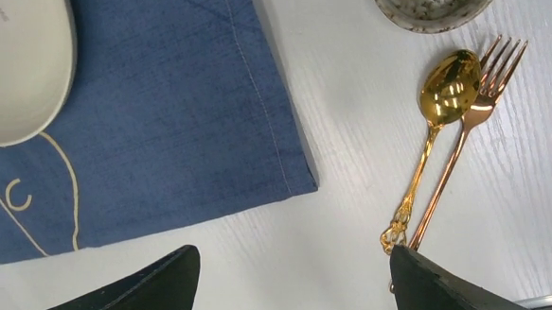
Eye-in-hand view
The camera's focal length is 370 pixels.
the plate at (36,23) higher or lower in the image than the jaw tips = higher
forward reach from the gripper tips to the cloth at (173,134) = 155 mm
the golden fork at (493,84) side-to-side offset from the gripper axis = 127 mm right
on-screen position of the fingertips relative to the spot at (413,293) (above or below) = above
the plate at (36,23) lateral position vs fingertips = 204 mm left
